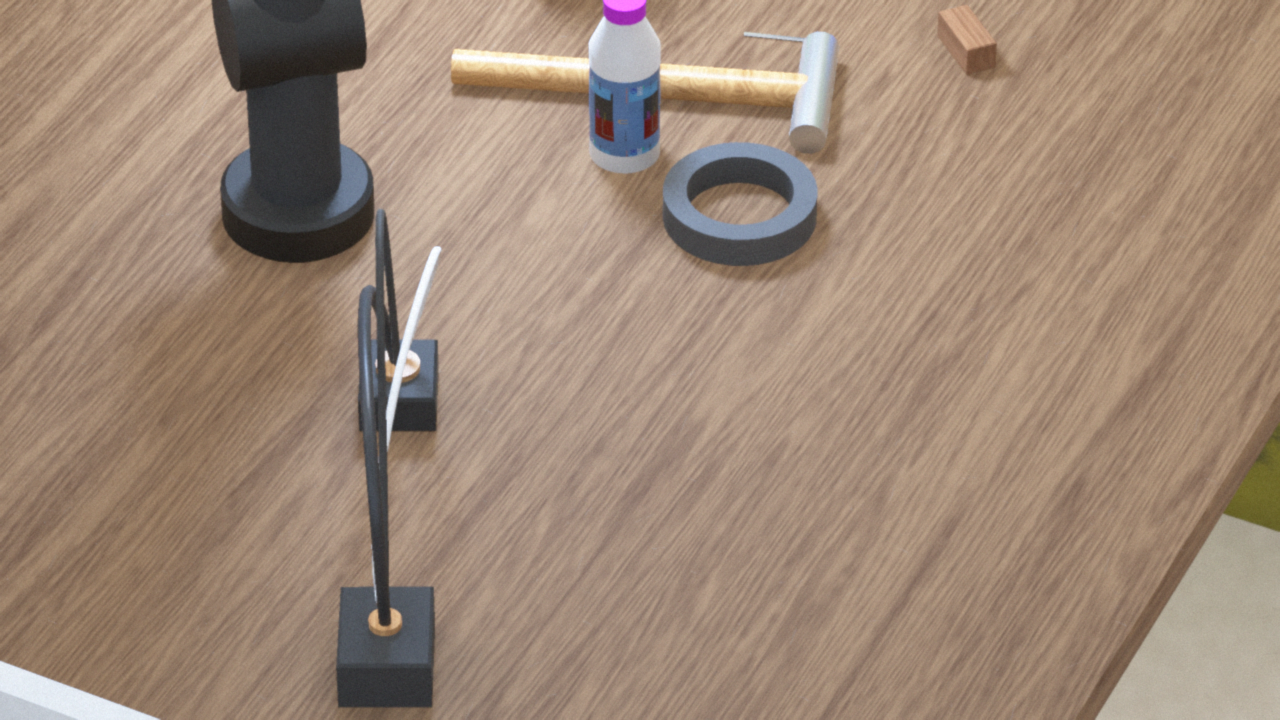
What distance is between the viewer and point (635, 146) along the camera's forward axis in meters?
3.826

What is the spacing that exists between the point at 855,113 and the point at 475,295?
13.37 inches

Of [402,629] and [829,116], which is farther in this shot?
[829,116]

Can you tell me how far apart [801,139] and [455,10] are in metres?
0.304

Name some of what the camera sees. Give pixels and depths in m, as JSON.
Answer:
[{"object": "block", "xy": [967, 39], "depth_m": 3.921}, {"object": "bottle", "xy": [624, 89], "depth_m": 3.791}]

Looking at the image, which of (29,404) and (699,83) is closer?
(29,404)

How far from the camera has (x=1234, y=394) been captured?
366.0cm

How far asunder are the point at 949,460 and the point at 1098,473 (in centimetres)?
10.0

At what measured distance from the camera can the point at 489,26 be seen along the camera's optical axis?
3.972 m

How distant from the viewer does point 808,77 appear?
3884 millimetres

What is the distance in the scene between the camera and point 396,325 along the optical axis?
3592mm

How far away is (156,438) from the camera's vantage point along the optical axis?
3.624 meters

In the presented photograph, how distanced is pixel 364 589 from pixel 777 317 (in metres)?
0.420

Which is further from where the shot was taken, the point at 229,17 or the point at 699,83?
the point at 699,83

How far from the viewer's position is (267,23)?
3644 millimetres

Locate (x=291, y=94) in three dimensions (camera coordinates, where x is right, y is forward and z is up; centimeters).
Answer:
(-23.9, 369.1, 18.2)

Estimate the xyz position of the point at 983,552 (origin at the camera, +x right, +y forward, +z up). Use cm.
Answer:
(22.6, 354.0, -12.7)

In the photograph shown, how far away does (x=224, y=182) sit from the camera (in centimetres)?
377.8
